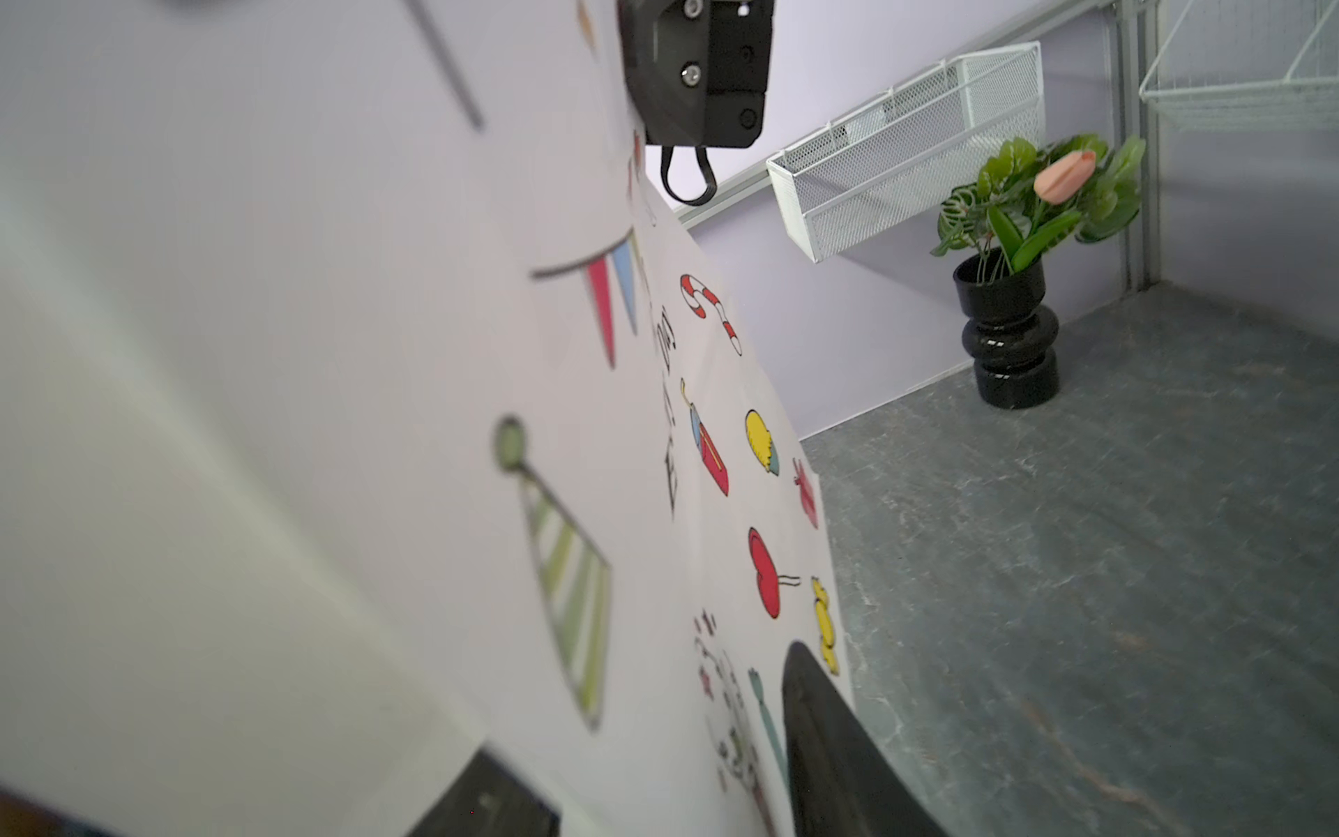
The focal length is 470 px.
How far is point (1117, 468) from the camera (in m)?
0.499
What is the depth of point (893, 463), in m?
0.652
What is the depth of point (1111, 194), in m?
0.455
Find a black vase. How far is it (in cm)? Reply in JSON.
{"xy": [1011, 329], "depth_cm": 57.5}
